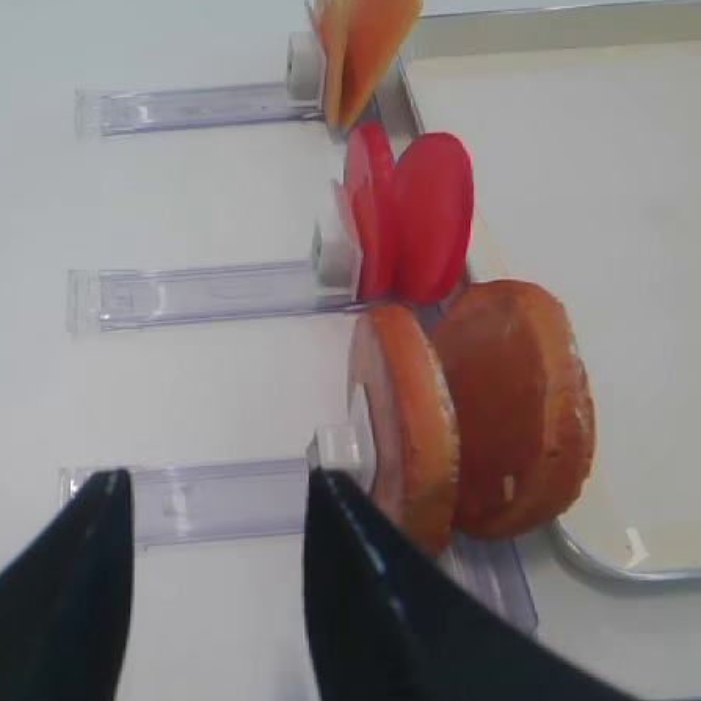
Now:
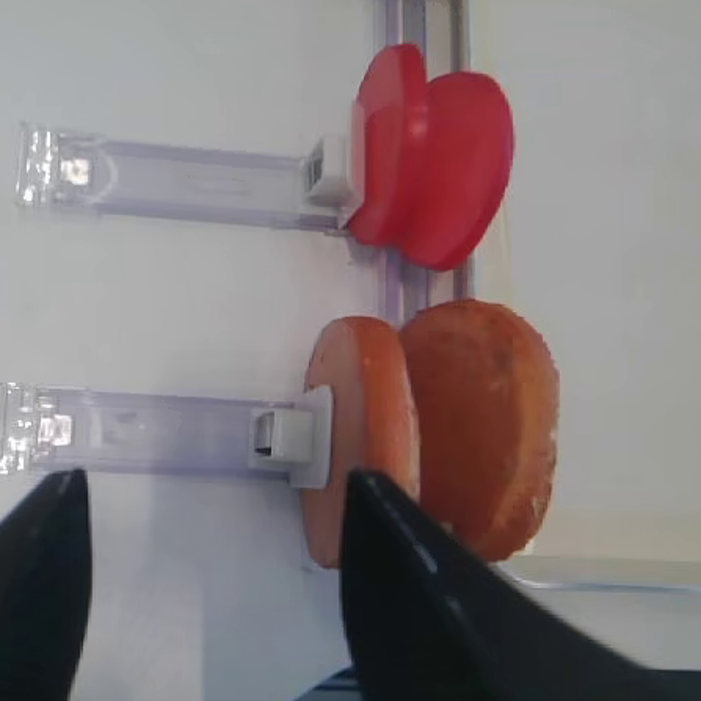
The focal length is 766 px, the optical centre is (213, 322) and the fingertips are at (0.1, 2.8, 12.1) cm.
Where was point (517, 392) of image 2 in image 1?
[526, 320]
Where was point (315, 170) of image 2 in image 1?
[318, 251]
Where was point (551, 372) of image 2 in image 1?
[554, 302]
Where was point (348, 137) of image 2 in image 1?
[337, 212]
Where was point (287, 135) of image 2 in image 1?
[294, 248]
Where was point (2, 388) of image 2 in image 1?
[63, 473]
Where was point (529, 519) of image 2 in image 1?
[579, 434]
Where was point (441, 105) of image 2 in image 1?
[408, 163]
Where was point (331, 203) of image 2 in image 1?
[341, 280]
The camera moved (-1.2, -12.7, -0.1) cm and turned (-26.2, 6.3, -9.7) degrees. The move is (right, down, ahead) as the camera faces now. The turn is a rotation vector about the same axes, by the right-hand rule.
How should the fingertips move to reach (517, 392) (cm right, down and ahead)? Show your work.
Match in image 1: (526, 320)
Lens distortion: small
With the camera's turn undone = (526, 320) rotated by (26.2, -6.3, 9.7) degrees = (482, 4)
Shift in y = 4 - 392 = -388 px
Pixels from centre = 4 - 322 = -318 px
Depth = (focal length * move down - pixels from centre * move ahead) / shift = (766 * (-12.7) - (-318) * (-0.1)) / (-388) = (-9728.2 - 31.8) / (-388) = -9760 / (-388) = 25.2 cm
Right of the camera = (x - centre x) * depth / focal length = (517 - 213) * 25.2 / 766 = 10.0 cm
Down from the camera = (y - centre y) * depth / focal length = (392 - 322) * 25.2 / 766 = 2.3 cm
From the fingertips = (right, down, depth) - fingertips = (10.0, 2.3, 25.2) - (0.1, 2.8, 12.1) = (9.9, -0.5, 13.1) cm
Is that point where the fingertips would close? no
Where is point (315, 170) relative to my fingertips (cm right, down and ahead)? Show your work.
Match in image 1: (318, 251)
Lens distortion: small
With the camera's turn undone = (318, 251) rotated by (26.2, -6.3, 9.7) degrees = (287, -127)
Shift in y = -127 - 170 = -297 px
Pixels from centre = -127 - 322 = -449 px
Depth = (focal length * move down - pixels from centre * move ahead) / shift = (766 * (-12.7) - (-449) * (-0.1)) / (-297) = (-9728.2 - 44.9) / (-297) = -9773.1 / (-297) = 32.9 cm
Right of the camera = (x - centre x) * depth / focal length = (315 - 213) * 32.9 / 766 = 4.4 cm
Down from the camera = (y - centre y) * depth / focal length = (170 - 322) * 32.9 / 766 = -6.5 cm
From the fingertips = (right, down, depth) - fingertips = (4.4, -6.5, 32.9) - (0.1, 2.8, 12.1) = (4.3, -9.3, 20.8) cm
Is that point where the fingertips would close? no
